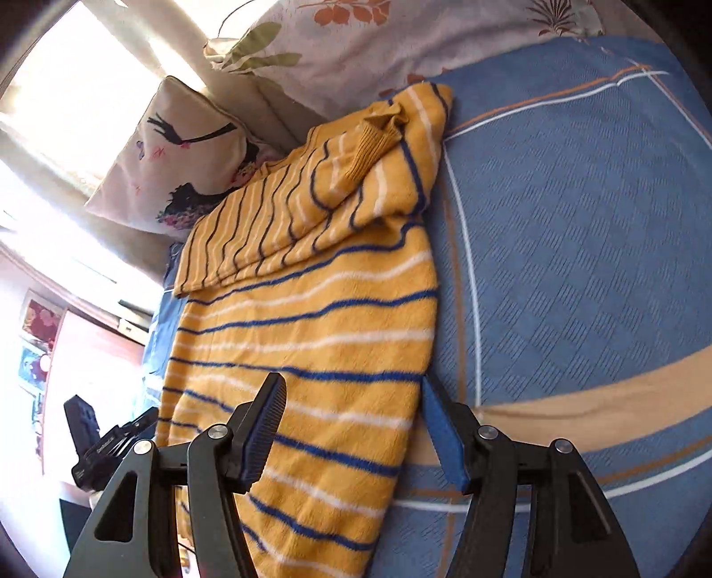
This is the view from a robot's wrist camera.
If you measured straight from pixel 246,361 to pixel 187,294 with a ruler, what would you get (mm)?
About 205 mm.
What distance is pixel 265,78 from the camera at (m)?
About 0.26 m.
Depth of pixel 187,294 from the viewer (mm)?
About 340 mm.
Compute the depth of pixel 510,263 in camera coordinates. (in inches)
About 5 in.
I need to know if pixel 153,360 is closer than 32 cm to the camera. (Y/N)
N.
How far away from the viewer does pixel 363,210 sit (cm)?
About 16 cm.
